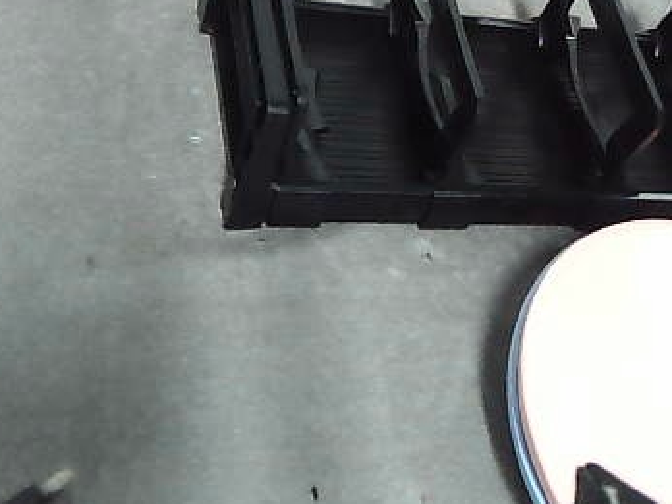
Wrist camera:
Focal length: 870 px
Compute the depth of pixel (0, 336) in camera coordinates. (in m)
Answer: Approximately 0.316 m
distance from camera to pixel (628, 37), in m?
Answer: Approximately 0.384 m
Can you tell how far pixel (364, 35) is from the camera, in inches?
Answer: Approximately 17.1 in
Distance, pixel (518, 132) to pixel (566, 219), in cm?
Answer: Approximately 4.9 cm
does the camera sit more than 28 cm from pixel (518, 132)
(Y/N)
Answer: Y
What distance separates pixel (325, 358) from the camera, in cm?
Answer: Approximately 35.1 cm
